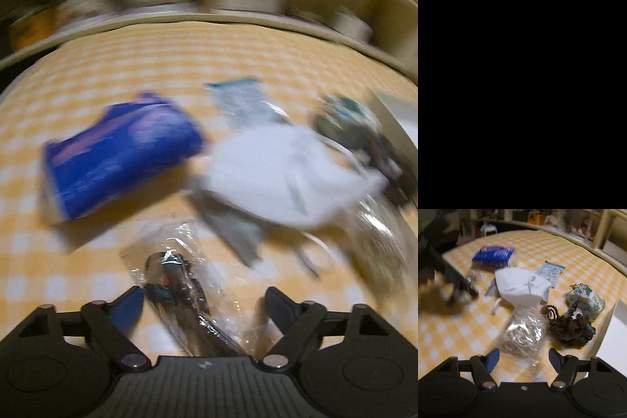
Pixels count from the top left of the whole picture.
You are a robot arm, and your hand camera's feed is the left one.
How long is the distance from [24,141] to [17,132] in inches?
1.16

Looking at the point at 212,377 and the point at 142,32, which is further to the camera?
the point at 142,32

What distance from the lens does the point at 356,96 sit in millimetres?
358

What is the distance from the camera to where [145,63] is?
312 mm

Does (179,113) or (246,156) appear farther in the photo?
(246,156)

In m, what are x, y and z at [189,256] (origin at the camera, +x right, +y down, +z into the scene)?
(-0.014, 0.035, 0.174)

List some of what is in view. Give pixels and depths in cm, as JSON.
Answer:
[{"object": "white face mask", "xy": [282, 173], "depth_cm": 19.6}, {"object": "blue tissue pack", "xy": [122, 161], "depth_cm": 16.0}]

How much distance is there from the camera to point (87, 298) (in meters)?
0.153

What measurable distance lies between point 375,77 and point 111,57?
0.596 m

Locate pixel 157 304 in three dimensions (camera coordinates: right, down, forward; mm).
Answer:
(-36, 65, 154)

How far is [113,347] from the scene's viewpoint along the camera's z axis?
0.206ft

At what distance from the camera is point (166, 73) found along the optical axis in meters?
0.300

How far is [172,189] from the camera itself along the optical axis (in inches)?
8.10

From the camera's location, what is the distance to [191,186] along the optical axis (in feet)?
0.687

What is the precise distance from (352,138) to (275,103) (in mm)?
107

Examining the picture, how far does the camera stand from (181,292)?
15.4 centimetres

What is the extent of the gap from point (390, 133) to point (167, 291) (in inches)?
14.26

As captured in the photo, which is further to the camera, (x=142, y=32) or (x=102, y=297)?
(x=142, y=32)
